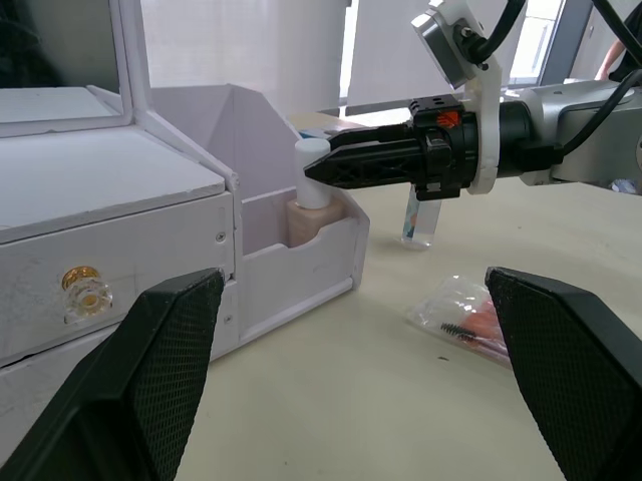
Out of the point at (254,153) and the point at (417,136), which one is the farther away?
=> the point at (254,153)
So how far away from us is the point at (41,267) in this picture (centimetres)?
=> 15.2 cm
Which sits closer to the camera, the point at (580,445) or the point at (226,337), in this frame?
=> the point at (580,445)
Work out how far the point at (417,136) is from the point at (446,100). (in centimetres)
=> 3.3 cm
